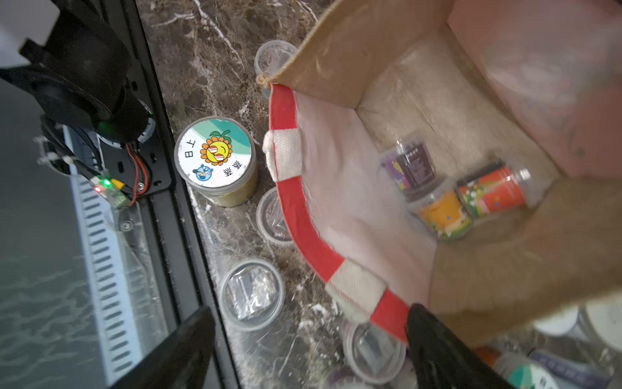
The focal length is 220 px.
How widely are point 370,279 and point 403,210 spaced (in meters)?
0.161

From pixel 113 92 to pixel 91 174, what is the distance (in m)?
0.115

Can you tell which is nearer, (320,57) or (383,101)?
(320,57)

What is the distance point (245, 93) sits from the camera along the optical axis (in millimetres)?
355

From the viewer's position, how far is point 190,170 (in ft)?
0.749

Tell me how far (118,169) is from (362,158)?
326 mm

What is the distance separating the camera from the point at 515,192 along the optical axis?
0.807 feet

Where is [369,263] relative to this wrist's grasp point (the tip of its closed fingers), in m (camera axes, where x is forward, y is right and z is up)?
(0.085, 0.049, -0.003)

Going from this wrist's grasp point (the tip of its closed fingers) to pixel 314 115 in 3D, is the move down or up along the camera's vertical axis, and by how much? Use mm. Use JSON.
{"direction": "up", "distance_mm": 121}

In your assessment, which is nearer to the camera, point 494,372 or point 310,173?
point 494,372

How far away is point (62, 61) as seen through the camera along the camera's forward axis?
0.178 metres

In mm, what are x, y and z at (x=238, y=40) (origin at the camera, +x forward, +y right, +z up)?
(376, -124, 246)

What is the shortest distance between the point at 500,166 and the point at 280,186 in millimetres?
265

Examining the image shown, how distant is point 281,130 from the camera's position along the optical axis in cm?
17.0

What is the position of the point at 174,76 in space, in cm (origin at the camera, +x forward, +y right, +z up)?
(34.3, -21.4, 17.2)

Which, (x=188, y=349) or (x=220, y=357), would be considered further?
(x=220, y=357)

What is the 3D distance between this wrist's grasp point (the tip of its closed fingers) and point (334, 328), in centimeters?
23.7

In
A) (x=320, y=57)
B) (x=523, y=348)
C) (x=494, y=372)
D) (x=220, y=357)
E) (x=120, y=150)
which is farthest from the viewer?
(x=523, y=348)

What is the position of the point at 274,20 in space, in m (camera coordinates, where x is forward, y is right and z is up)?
(0.397, -0.064, 0.294)

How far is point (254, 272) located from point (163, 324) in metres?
0.137

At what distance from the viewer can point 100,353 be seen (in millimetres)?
248

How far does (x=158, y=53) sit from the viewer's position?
0.348 metres

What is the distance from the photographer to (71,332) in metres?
0.248

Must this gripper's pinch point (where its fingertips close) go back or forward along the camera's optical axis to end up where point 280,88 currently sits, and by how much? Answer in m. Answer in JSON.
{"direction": "forward", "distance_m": 0.075}

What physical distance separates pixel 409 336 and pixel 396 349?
0.193m

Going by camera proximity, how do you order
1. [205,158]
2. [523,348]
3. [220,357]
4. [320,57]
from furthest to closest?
[523,348] → [220,357] → [205,158] → [320,57]

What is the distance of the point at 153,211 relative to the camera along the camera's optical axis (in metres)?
0.293
